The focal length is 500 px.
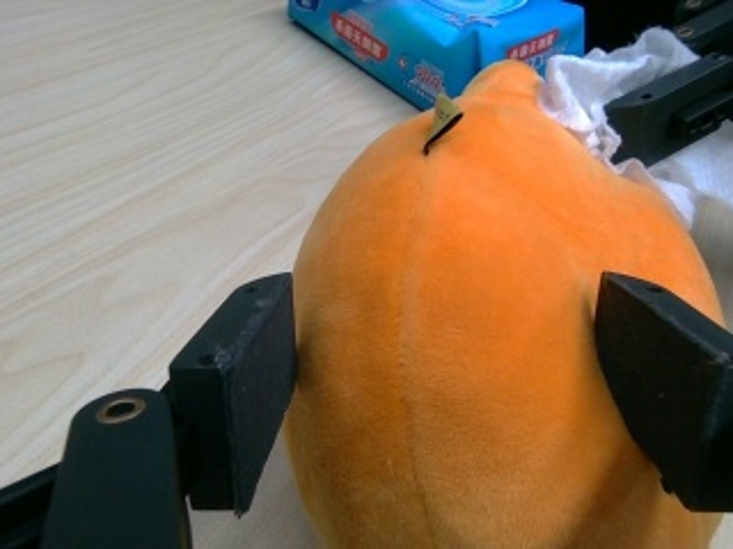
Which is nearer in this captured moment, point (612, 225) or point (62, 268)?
point (612, 225)

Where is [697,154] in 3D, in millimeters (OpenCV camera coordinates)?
(103, -38, 147)

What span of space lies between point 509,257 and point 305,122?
0.758ft

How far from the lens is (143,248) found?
0.209 metres

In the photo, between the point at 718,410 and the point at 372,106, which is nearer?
the point at 718,410

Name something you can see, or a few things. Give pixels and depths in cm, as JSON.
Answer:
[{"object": "plush", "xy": [466, 287], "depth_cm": 8.4}, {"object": "wipe", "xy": [626, 81], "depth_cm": 13.9}]

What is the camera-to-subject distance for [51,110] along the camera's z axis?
26.8 cm

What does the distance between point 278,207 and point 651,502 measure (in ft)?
0.641

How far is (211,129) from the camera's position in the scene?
0.904ft

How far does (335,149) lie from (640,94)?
0.561 feet

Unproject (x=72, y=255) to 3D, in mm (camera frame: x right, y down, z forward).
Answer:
(-116, -8, 202)

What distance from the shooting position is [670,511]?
0.260ft

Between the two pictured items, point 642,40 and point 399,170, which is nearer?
point 399,170

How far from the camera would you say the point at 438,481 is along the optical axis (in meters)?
0.075

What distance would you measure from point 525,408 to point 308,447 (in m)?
0.039

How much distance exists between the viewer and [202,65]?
0.324 m

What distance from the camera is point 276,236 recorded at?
8.83 inches

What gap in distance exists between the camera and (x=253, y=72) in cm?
32.5
